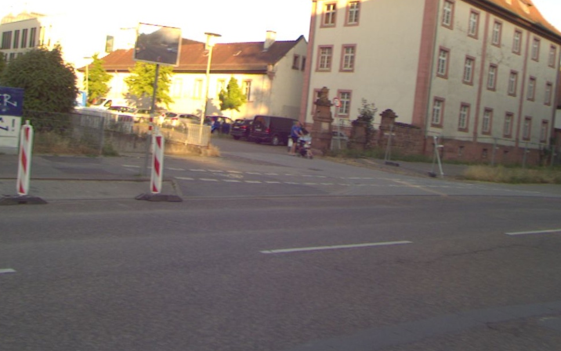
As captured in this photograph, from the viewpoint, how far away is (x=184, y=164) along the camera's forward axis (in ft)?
57.2

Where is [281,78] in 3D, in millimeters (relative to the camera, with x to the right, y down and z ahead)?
(33, -8047, 49130)

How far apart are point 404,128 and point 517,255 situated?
93.7 ft

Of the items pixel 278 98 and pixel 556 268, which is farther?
pixel 278 98

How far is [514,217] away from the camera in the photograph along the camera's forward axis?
14299 mm

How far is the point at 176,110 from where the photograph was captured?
58.4m

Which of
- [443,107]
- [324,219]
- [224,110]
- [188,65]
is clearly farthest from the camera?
[188,65]

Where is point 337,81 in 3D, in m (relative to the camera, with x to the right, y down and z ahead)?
(4.26, -6.87, 43.54)

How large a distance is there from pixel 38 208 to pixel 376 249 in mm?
5089

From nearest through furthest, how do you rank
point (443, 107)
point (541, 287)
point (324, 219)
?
1. point (541, 287)
2. point (324, 219)
3. point (443, 107)

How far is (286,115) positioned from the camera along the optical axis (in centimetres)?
5020

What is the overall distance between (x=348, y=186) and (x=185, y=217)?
8.87 metres

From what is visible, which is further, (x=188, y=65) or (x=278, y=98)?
(x=188, y=65)

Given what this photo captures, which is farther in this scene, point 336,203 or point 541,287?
point 336,203

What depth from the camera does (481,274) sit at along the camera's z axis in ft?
24.4

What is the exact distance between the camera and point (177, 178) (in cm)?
1396

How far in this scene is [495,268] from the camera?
310 inches

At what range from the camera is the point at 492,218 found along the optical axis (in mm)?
13437

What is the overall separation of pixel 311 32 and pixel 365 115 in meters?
13.0

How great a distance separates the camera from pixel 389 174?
24.2 m

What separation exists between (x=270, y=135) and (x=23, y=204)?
3081cm

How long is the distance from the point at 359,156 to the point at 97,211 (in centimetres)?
2365

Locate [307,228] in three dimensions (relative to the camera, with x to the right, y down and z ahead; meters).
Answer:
(0.43, 0.81, 9.45)
